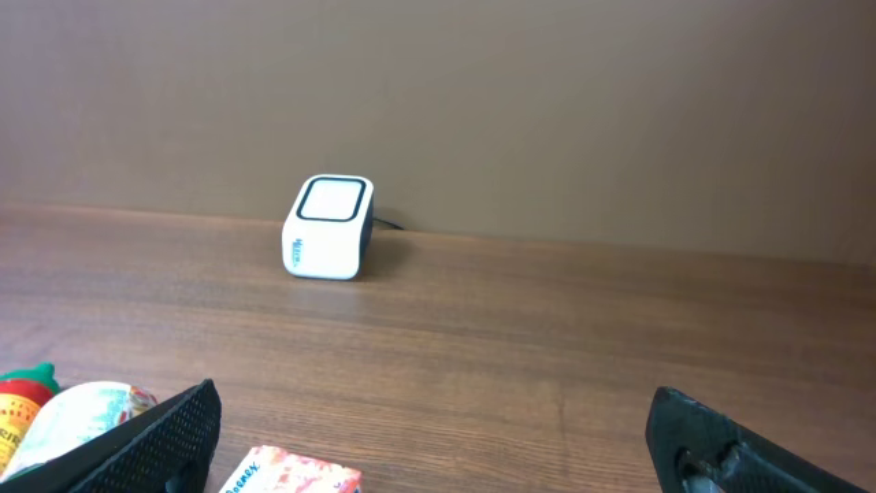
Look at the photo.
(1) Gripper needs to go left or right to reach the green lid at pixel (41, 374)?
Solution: left
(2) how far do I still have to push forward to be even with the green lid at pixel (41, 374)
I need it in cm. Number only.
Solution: 17.0
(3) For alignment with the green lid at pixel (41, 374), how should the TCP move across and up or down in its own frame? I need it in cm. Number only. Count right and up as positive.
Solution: -27.7, -14.0
